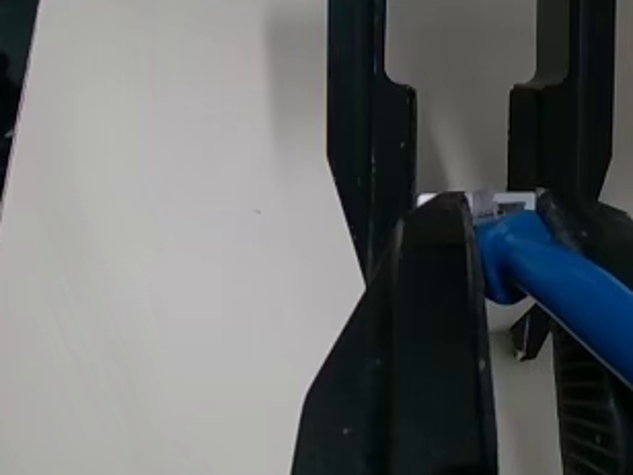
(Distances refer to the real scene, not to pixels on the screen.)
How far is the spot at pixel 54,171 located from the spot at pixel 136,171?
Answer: 19 mm
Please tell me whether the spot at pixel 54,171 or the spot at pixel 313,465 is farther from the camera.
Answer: the spot at pixel 54,171
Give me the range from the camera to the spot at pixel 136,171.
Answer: 189 mm
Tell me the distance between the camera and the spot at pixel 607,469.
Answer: 64 mm
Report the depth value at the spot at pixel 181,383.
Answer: 169 mm
